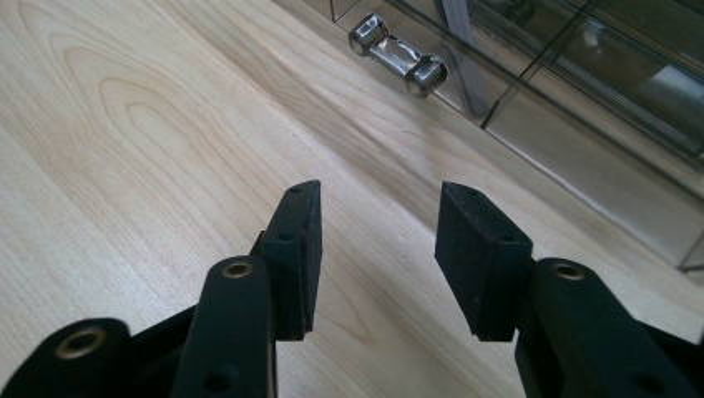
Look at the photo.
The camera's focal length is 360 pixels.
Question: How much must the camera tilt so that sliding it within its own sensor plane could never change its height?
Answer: 20°

